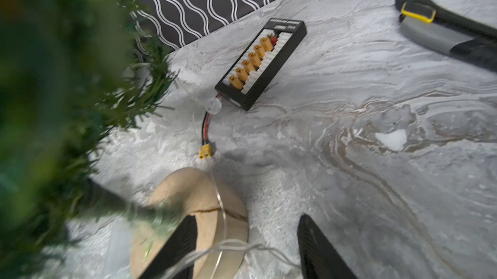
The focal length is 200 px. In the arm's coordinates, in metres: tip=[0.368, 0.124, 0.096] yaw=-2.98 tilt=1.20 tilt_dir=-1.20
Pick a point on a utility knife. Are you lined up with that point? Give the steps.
Utility knife: pixel (464, 35)
Going straight down, the gripper lands at: (301, 251)
Error right in the image ~ 0.165 m
Error up in the image ~ 0.132 m
Image right, in the arm's axes = (cos(yaw), sin(yaw)) = (cos(-2.98), sin(-2.98)) = (-0.987, -0.161)
Image up, in the arm's axes = (-sin(yaw), cos(yaw)) = (0.161, -0.987)
Move = error right * image right + error up * image up = 0.165 * (-0.987, -0.161) + 0.132 * (0.161, -0.987) = (-0.142, -0.157) m
Target = tip + move = (0.368, 0.124) + (-0.142, -0.157) = (0.226, -0.033) m
Distance to move = sqrt((-0.142)**2 + (-0.157)**2) = 0.212 m
Lined up (within 0.02 m)? 0.212 >= 0.02, so no
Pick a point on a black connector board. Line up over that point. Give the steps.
Black connector board: pixel (260, 64)
Going straight down, the gripper lands at: (301, 251)
Error right in the image ~ -0.019 m
Error up in the image ~ 0.207 m
Image right, in the arm's axes = (cos(yaw), sin(yaw)) = (cos(-2.98), sin(-2.98)) = (-0.987, -0.161)
Image up, in the arm's axes = (-sin(yaw), cos(yaw)) = (0.161, -0.987)
Move = error right * image right + error up * image up = -0.019 * (-0.987, -0.161) + 0.207 * (0.161, -0.987) = (0.052, -0.201) m
Target = tip + move = (0.368, 0.124) + (0.052, -0.201) = (0.420, -0.077) m
Distance to move = sqrt(0.052**2 + (-0.201)**2) = 0.208 m
Lined up to begin with (within 0.02 m)? 0.208 >= 0.02, so no
